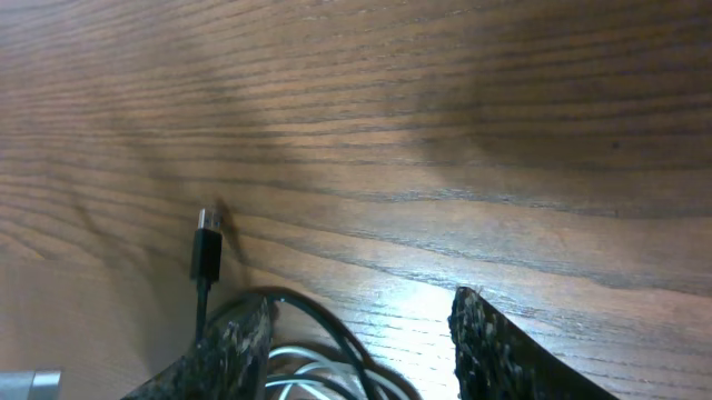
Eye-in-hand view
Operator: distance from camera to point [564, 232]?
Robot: 13.6 cm
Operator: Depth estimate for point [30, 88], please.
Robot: 28.4 cm
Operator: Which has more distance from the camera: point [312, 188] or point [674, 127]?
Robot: point [312, 188]
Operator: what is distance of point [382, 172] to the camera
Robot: 16.5 cm
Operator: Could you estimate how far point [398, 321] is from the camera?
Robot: 16.8 cm
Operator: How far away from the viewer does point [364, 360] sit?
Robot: 17.7 cm
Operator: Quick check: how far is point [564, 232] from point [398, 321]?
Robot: 8.0 cm
